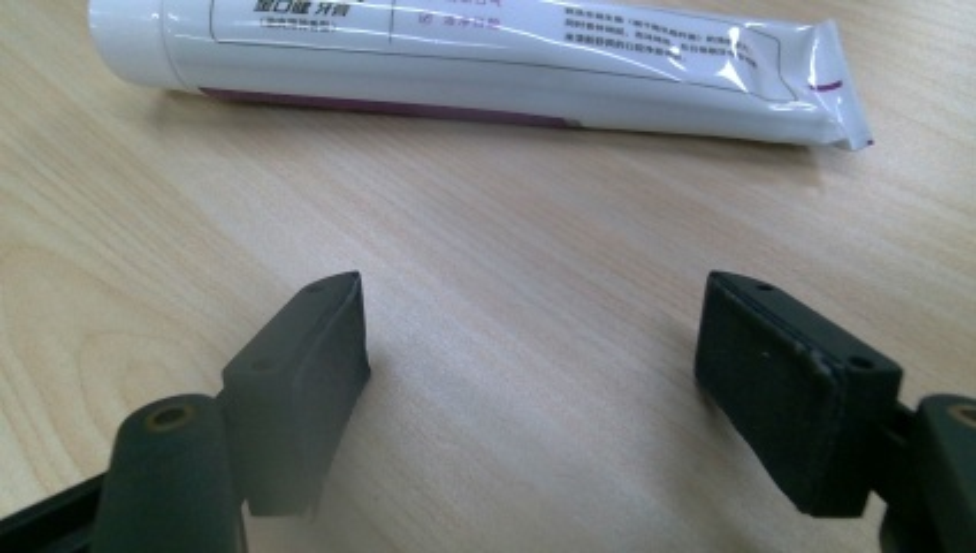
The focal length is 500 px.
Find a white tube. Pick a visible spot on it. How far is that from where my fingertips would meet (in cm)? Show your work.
Where the fingertips would meet: pixel (526, 305), depth ~ 11.2 cm
White tube: pixel (461, 56), depth ~ 12.5 cm
Forward = object depth - fingertip depth = 12.5 - 11.2 = 1.3 cm
Right of the fingertips ~ -1.5 cm
Down from the fingertips ~ -6.1 cm
Total distance = sqrt(forward**2 + right**2 + down**2) = sqrt(1.3**2 + (-1.5)**2 + (-6.1)**2) = 6.4 cm
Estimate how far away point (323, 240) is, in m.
0.12
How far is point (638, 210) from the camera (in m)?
0.13
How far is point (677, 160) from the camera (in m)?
0.14
